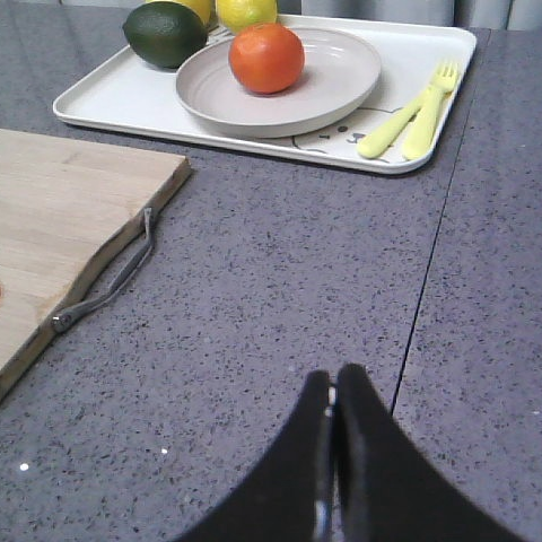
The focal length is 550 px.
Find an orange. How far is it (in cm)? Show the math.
Location: (265, 57)
Edge pixels: (228, 58), (304, 58)
Size in the image = 304 - 228 = 76 px
Real size ≈ 7.1 cm
Distance from the camera = focal length * real size / size in the image = 550 * 7.1 / 76 = 51.4 cm
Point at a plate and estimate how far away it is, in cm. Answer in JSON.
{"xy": [341, 72], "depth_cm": 57.9}
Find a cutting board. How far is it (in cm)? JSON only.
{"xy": [60, 202], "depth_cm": 42.9}
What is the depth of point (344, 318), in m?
0.349
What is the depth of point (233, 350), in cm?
33.8
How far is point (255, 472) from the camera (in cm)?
7.7
